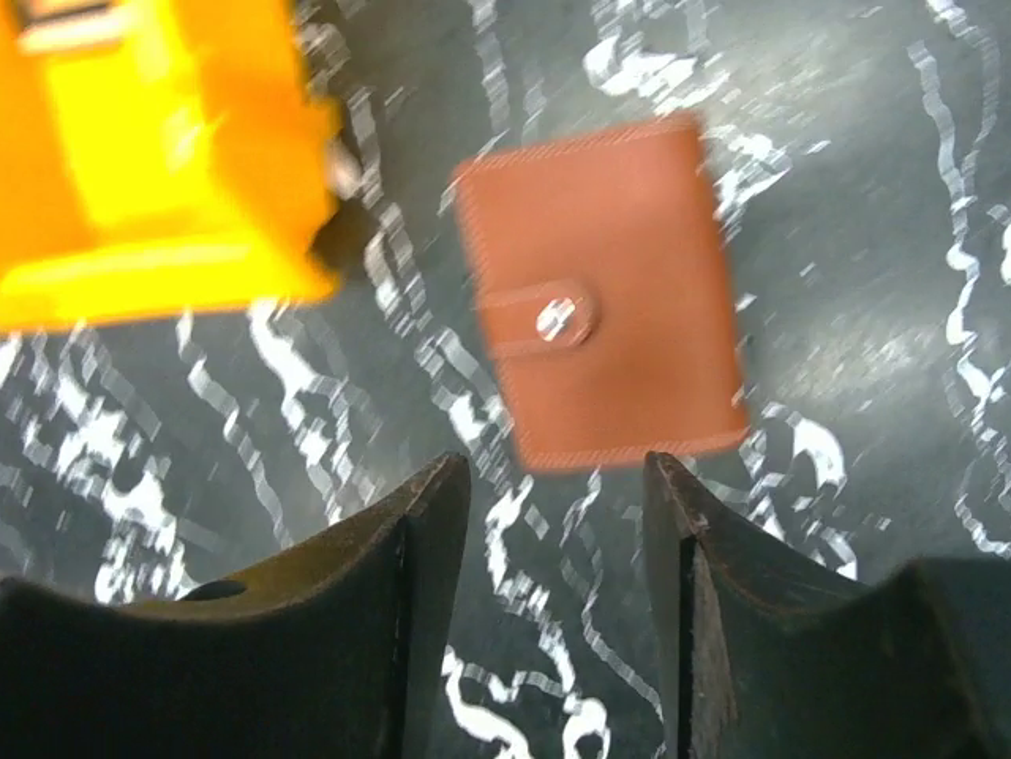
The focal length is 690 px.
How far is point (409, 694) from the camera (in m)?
0.100
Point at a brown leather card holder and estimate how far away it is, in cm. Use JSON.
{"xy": [588, 209], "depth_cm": 20.7}
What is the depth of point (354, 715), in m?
0.076
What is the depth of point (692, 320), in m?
0.213
